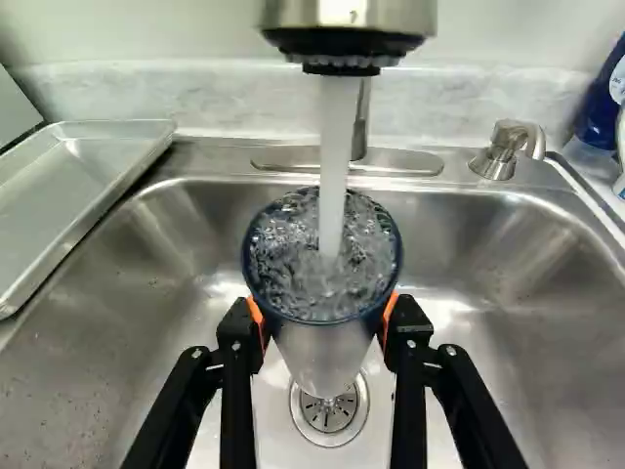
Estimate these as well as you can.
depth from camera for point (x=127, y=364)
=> 28.4 centimetres
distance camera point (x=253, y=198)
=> 32.1 centimetres
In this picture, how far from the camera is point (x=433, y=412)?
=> 31.6 centimetres
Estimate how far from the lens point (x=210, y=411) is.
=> 31.8 centimetres
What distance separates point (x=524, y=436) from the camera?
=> 27.4 centimetres
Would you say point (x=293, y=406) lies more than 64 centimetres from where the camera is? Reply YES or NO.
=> NO
